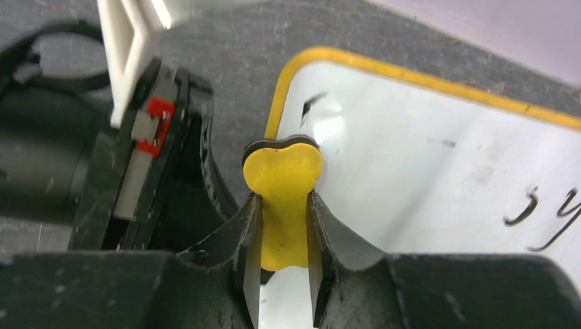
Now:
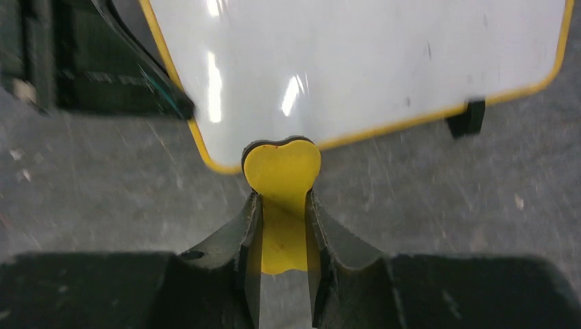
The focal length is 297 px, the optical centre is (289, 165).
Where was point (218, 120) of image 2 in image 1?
hidden
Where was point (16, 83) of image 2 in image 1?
moved
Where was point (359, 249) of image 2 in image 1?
on the gripper
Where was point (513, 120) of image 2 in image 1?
hidden
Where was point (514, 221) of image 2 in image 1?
out of view
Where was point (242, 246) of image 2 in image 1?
on the gripper
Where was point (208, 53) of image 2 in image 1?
hidden
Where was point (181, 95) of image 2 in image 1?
moved
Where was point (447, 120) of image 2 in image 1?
hidden
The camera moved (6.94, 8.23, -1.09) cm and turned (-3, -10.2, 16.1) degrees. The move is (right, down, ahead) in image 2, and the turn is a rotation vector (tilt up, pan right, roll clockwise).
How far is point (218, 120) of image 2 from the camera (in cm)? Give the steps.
Same point in image 1: hidden, so can't triangulate
Depth by eye ≈ 21.8 cm
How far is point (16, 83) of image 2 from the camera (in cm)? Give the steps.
Same point in image 1: it moved, so can't triangulate
Depth by eye ≈ 15.8 cm
